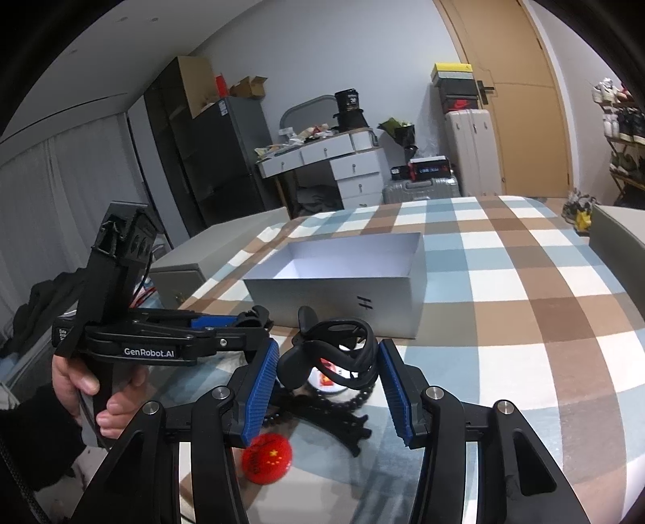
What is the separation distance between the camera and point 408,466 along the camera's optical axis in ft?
0.377

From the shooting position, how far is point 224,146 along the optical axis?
5.930ft

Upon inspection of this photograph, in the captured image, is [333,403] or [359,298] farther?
[359,298]

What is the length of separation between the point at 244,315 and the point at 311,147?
1726mm

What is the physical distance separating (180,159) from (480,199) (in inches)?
110.32

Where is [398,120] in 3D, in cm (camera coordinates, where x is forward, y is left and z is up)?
(151.4, -51.5, 117.7)

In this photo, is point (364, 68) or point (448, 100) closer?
point (448, 100)

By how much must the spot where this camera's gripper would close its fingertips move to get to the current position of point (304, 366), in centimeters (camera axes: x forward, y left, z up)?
(-0.6, 1.4, -0.8)

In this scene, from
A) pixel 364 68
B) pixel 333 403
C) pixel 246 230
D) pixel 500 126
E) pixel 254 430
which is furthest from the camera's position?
pixel 364 68

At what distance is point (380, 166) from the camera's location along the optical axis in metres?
1.596

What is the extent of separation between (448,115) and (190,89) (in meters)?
2.362

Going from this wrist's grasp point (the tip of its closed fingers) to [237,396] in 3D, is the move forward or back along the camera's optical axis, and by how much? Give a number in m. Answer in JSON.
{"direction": "back", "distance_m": 0.056}

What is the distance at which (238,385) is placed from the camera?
0.080m

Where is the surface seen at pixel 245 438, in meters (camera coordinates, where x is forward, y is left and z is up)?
(0.060, 0.025, -0.047)

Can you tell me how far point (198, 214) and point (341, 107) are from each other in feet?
6.249

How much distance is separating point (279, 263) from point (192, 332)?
0.197 metres

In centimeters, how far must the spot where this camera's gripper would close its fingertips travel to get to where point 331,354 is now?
2.4

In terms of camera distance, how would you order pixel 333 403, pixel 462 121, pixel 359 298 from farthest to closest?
pixel 462 121 > pixel 359 298 > pixel 333 403

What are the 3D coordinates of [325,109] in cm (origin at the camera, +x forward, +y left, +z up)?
(177.6, 3.2, 146.1)

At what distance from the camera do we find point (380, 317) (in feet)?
0.701

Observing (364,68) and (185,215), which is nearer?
(364,68)

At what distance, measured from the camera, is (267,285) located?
0.849 feet

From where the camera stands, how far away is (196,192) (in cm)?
229.0

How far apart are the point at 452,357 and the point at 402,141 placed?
6.179ft

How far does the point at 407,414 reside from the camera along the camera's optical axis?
6.8cm

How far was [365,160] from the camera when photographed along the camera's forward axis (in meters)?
1.571

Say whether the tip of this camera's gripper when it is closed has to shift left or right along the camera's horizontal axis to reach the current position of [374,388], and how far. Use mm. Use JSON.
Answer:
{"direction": "right", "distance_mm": 34}
